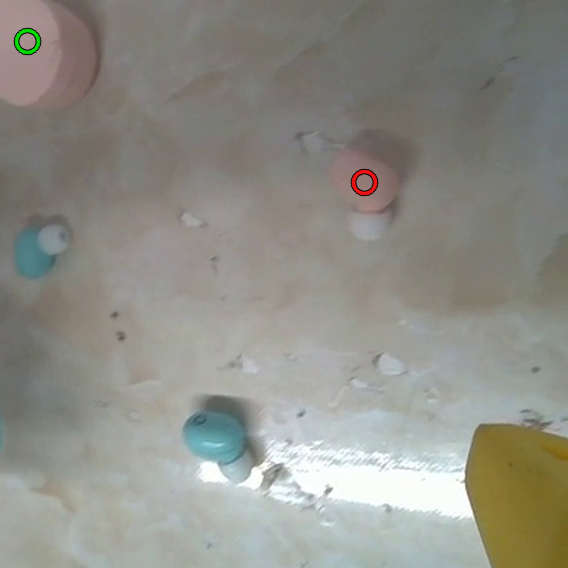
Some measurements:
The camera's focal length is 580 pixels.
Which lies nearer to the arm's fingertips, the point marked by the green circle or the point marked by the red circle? the point marked by the red circle
